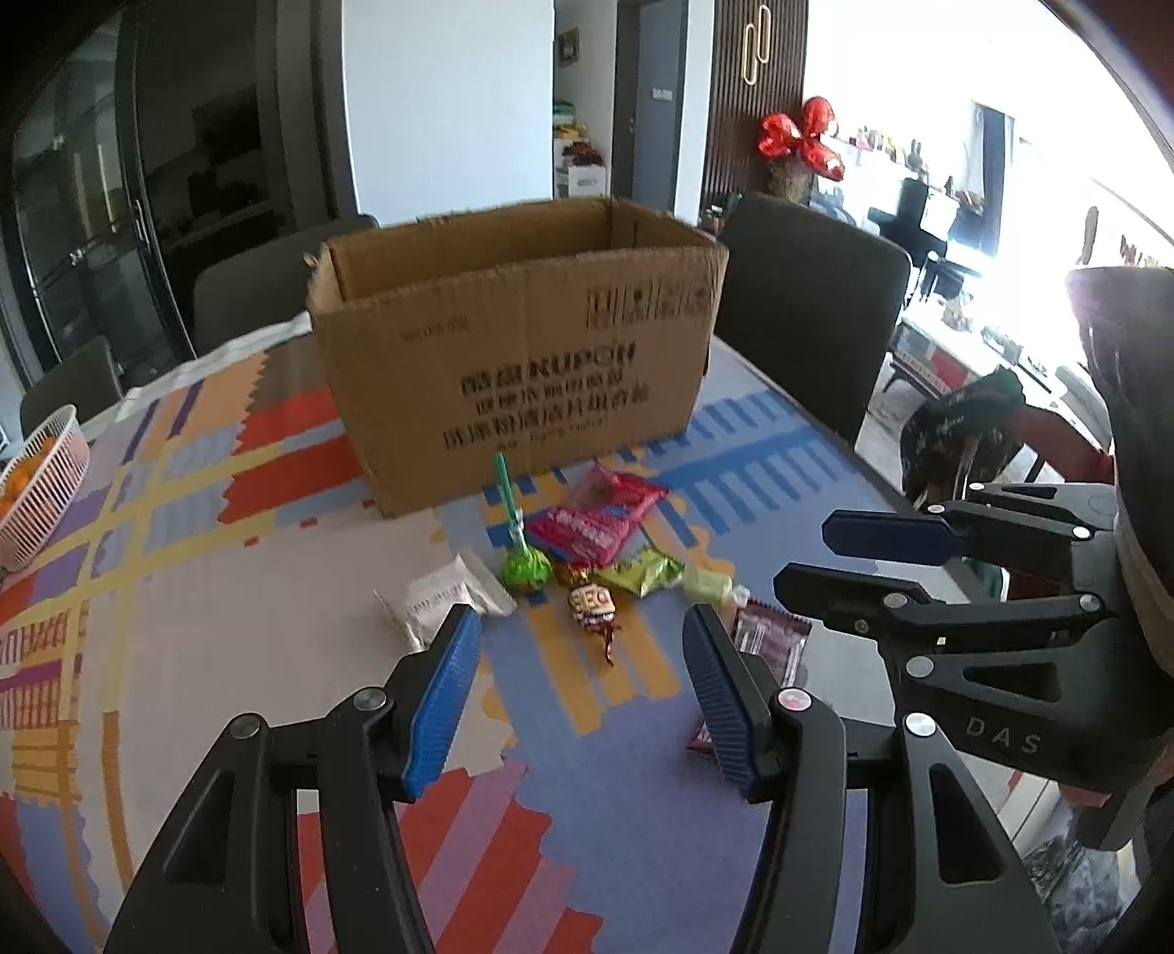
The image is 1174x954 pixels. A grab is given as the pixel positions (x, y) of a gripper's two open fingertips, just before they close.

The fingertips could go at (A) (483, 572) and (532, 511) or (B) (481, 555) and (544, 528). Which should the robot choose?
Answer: B

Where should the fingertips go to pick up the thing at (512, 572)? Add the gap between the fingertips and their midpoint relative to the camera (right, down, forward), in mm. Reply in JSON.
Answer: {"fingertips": [[486, 552], [540, 531]], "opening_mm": 34, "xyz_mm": [-38, 24, 253]}

